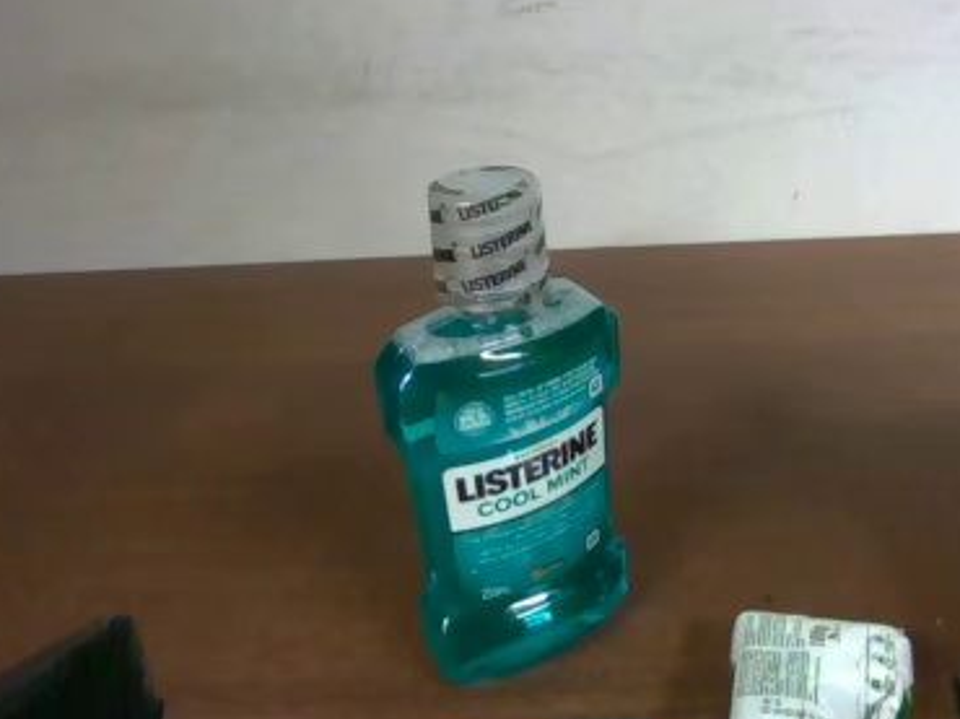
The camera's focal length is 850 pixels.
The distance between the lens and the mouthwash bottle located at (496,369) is 23.8 cm.
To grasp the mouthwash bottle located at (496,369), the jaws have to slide left.
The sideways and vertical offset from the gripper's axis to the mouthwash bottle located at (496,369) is 1.9 cm to the left and 3.6 cm down.
